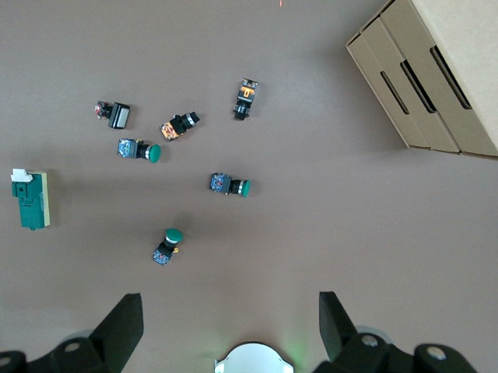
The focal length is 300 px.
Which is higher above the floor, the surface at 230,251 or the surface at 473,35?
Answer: the surface at 473,35
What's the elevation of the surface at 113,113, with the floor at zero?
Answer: about 0.033 m
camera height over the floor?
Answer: about 0.628 m
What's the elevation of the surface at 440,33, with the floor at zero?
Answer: about 0.252 m
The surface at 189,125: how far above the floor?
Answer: about 0.024 m
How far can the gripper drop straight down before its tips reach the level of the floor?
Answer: about 0.480 m
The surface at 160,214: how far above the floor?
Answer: about 0.000 m
